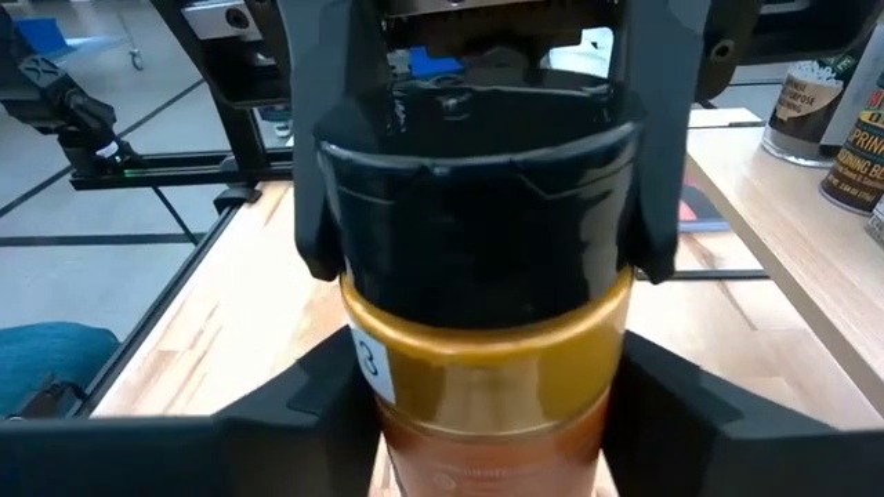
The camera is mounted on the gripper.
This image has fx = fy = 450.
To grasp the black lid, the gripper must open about 4 cm.
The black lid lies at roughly 5 cm from the camera.
